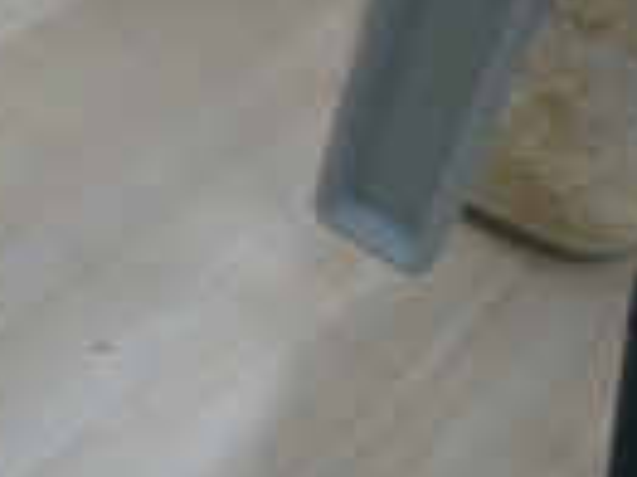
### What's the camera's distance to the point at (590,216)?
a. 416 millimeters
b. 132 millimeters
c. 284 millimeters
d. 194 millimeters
d. 194 millimeters

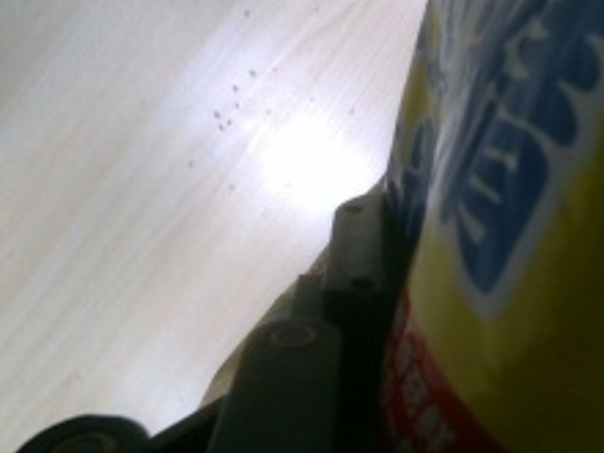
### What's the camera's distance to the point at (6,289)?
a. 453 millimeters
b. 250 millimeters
b. 250 millimeters

